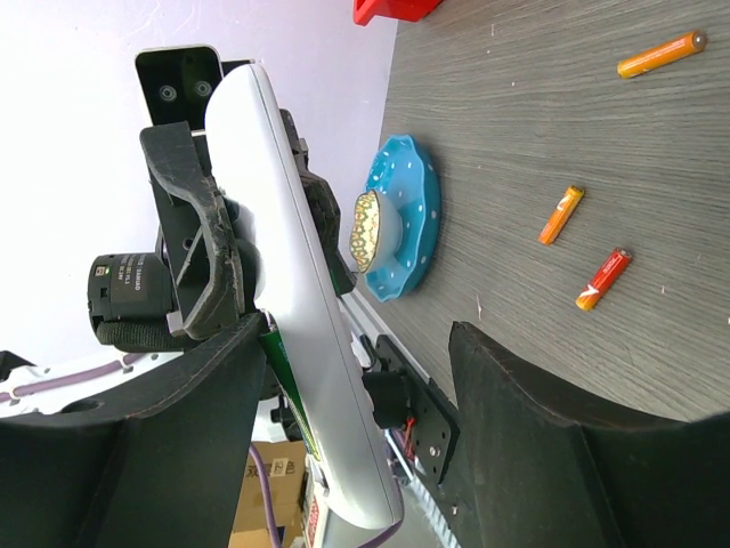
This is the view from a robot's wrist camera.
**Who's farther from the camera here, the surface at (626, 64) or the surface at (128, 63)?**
The surface at (128, 63).

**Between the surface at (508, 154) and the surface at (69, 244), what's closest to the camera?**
The surface at (508, 154).

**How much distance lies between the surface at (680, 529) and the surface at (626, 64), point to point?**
272 millimetres.

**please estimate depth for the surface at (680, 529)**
47 millimetres.

